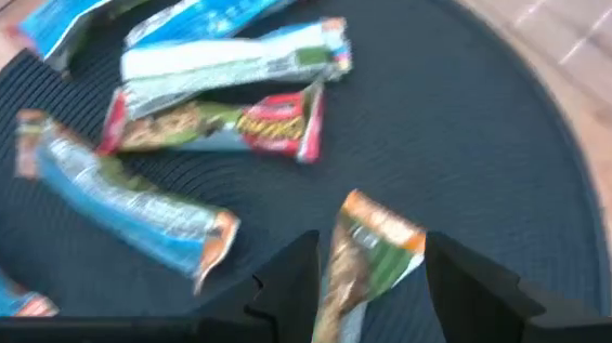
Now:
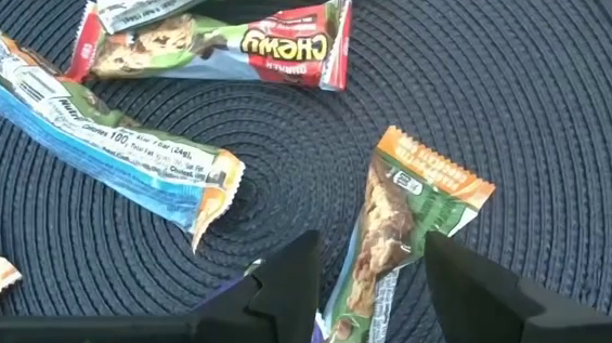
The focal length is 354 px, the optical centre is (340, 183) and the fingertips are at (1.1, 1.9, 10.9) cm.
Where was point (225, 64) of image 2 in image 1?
[223, 141]
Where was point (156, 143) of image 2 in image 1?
[170, 204]
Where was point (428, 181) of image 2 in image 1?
[382, 235]
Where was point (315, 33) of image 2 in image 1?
[294, 116]
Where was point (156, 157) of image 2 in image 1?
[168, 215]
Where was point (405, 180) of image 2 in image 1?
[364, 233]
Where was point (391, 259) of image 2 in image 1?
[352, 298]
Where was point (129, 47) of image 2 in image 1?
[147, 128]
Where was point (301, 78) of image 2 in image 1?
[282, 152]
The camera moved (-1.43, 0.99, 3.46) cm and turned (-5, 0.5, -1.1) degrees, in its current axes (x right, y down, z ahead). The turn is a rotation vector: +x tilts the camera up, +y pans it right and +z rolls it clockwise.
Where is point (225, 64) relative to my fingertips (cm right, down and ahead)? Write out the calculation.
Same point in image 1: (223, 141)
Lens distortion: small
Corrected for the turn = (223, 141) rotated by (5, -0.5, 1.1) degrees = (219, 107)
Shift in y = 107 - 64 = 43 px
Pixels from centre = 107 - 183 = -76 px
Depth = (focal length * move down - pixels from centre * move ahead) / shift = (354 * 0.99 - (-76) * 3.46) / 43 = (350.46 - (-262.96)) / 43 = 613.42 / 43 = 14.3 cm
Right of the camera = (x - centre x) * depth / focal length = (225 - 340) * 14.3 / 354 = -4.6 cm
Down from the camera = (y - centre y) * depth / focal length = (64 - 183) * 14.3 / 354 = -4.8 cm
From the fingertips = (right, down, depth) - fingertips = (-4.6, -4.8, 14.3) - (1.1, 1.9, 10.9) = (-5.7, -6.7, 3.4) cm
Would the fingertips close on that exact spot? no
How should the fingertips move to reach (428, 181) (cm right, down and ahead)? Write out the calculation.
Same point in image 1: (382, 235)
Lens distortion: small
Corrected for the turn = (382, 235) rotated by (5, -0.5, 1.1) degrees = (378, 204)
Shift in x = 378 - 428 = -50 px
Pixels from centre = 378 - 340 = 38 px
Depth = (focal length * move right - pixels from centre * move ahead) / shift = (354 * (-1.43) - 38 * 3.46) / (-50) = (-506.22 - 131.48) / (-50) = -637.7 / (-50) = 12.8 cm
Right of the camera = (x - centre x) * depth / focal length = (428 - 340) * 12.8 / 354 = 3.2 cm
Down from the camera = (y - centre y) * depth / focal length = (181 - 183) * 12.8 / 354 = -0.1 cm
From the fingertips = (right, down, depth) - fingertips = (3.2, -0.1, 12.8) - (1.1, 1.9, 10.9) = (2.1, -2.0, 1.9) cm
Would the fingertips close on that exact spot? no
